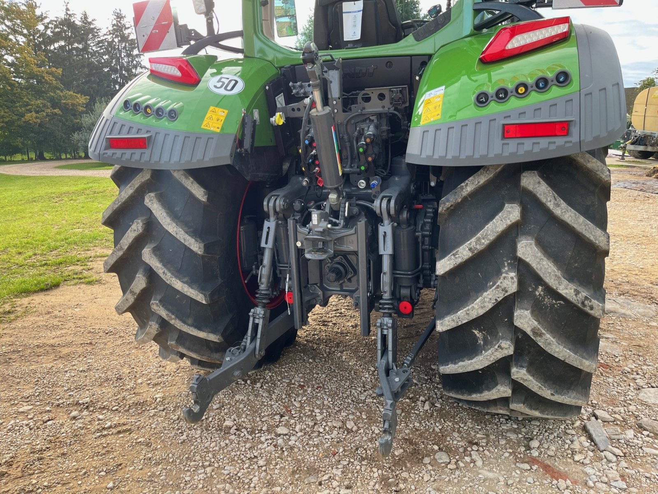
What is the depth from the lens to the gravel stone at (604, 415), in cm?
248.2
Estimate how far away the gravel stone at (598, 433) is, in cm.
232.4
